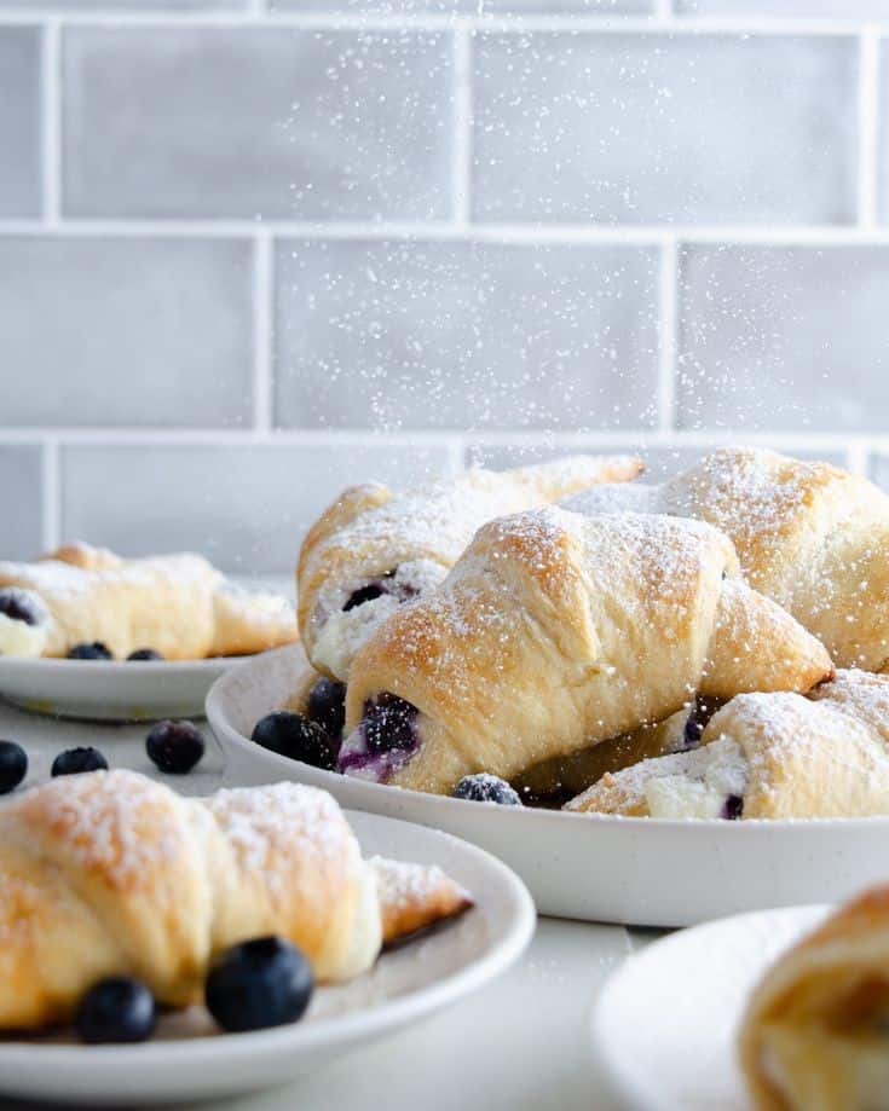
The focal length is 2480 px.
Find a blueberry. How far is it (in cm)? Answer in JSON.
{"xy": [259, 985], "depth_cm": 38.4}
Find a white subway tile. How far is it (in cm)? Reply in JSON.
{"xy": [465, 335], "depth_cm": 100.1}
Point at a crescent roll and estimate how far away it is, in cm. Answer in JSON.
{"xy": [564, 646], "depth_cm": 49.6}
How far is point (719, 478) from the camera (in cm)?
56.2
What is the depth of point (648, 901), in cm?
45.2
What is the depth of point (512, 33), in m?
1.012
